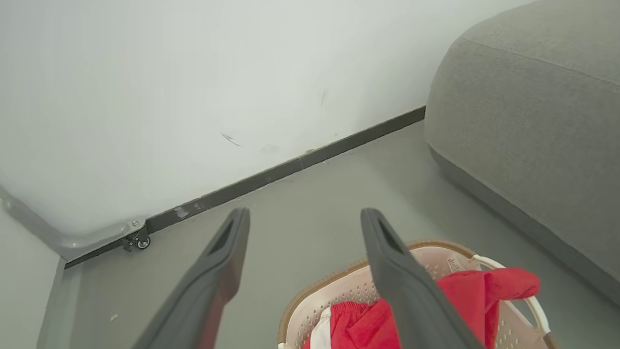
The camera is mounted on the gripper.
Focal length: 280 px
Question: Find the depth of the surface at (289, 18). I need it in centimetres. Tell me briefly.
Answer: 64.6 centimeters, roughly.

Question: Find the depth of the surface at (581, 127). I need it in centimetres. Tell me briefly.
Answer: 35.2 centimeters, roughly.

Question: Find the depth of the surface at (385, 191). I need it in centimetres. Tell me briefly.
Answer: 74.5 centimeters, roughly.

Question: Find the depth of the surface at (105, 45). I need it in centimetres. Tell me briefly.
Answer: 54.6 centimeters, roughly.

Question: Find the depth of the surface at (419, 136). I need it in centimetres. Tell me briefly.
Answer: 88.6 centimeters, roughly.

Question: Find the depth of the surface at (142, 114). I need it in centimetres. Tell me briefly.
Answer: 63.3 centimeters, roughly.

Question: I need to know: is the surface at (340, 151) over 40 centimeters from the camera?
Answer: Yes.

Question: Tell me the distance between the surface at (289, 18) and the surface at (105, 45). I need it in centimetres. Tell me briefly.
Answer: Around 37.6 centimeters.

